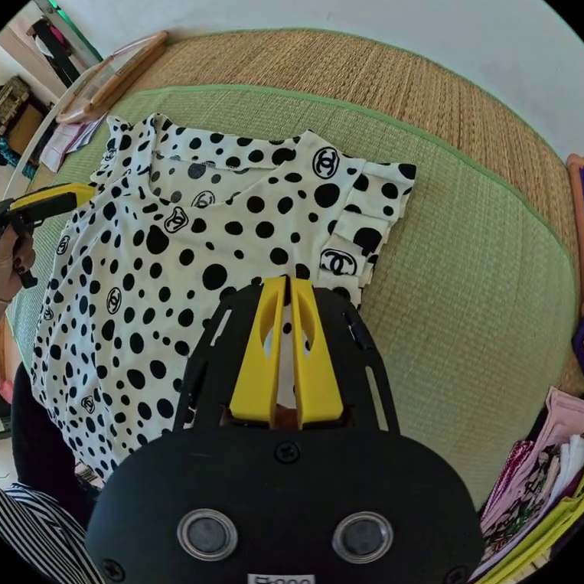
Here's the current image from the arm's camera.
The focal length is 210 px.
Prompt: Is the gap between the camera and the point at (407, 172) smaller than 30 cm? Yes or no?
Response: Yes

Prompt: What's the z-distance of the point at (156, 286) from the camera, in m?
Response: 0.209 m

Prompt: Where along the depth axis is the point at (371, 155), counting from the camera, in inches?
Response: 7.8 in

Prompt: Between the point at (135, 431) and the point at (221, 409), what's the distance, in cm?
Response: 26.0 cm

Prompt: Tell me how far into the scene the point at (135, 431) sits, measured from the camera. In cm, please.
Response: 19.2 cm

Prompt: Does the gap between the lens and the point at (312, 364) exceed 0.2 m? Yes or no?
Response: No

